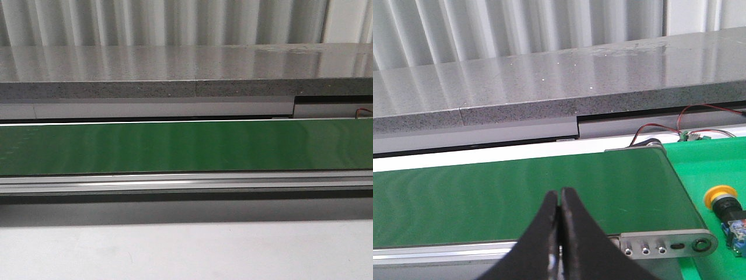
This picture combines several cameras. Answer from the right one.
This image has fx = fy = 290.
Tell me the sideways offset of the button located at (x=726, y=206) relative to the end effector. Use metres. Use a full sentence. The arm's lateral step to align the jaws with the button located at (x=726, y=206) is 0.187 m to the right.
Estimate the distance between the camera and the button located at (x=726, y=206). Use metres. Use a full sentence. From where the picture was taken, the button located at (x=726, y=206) is about 0.329 m away.
